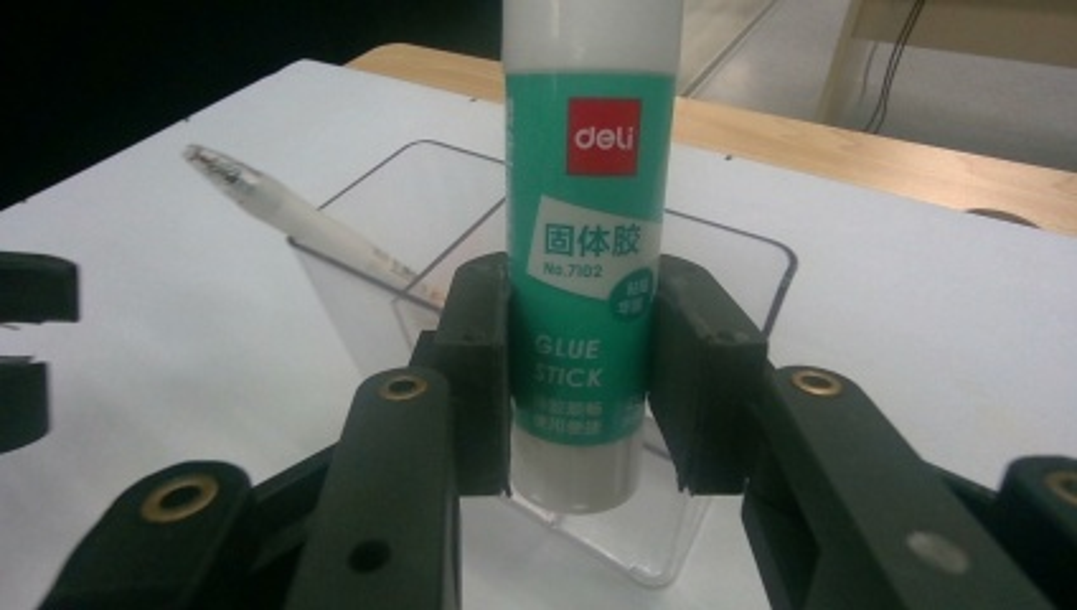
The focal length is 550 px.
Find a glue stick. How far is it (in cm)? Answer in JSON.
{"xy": [593, 49], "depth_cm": 6.4}
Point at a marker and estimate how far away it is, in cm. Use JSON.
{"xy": [267, 199], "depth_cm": 14.3}
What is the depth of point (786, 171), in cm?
33.2
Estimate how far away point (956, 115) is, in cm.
158.7
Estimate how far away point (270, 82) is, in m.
0.483
